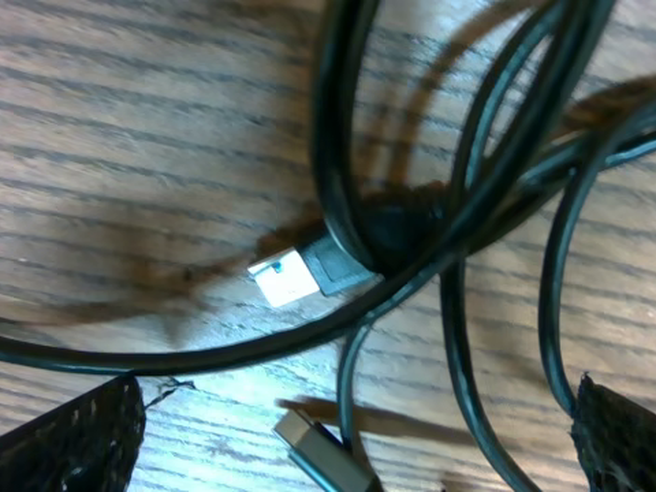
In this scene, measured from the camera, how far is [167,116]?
0.09 meters

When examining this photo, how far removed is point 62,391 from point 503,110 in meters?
0.13

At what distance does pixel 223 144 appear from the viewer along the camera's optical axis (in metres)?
0.10

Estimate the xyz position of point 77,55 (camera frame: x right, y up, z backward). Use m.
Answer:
(-0.049, 0.037, -0.091)

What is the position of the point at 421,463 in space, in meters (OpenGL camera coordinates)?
(0.028, -0.064, -0.128)

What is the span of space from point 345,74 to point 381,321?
0.06 meters

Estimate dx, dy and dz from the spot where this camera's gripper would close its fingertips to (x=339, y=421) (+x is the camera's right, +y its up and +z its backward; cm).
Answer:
(-0.4, -1.3, -2.4)

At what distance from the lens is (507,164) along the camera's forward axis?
0.258 feet

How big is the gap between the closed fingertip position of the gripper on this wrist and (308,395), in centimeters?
2.7

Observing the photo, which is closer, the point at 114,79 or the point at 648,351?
the point at 114,79

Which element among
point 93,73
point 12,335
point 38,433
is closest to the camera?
point 38,433

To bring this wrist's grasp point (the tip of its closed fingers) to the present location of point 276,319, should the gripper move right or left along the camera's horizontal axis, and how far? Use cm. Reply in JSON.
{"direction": "left", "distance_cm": 1.9}

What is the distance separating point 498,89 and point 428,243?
3.5 centimetres

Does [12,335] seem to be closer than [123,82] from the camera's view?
No

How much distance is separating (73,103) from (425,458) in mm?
126

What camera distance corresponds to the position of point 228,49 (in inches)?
3.53

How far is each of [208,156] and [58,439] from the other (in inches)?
2.27

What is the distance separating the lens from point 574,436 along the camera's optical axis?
9.2 centimetres

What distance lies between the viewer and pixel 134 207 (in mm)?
101

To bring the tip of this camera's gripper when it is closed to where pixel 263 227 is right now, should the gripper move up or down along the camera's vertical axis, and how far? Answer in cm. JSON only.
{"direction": "up", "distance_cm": 3.8}

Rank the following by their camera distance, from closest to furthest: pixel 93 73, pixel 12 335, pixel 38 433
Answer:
pixel 38 433 → pixel 93 73 → pixel 12 335

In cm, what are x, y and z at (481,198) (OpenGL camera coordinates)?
(2.9, 0.9, -8.2)

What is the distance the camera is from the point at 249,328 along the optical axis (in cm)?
11.2

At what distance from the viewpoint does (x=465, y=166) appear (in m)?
0.09

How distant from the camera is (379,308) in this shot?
9.6 cm

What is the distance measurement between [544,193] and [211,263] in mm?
77
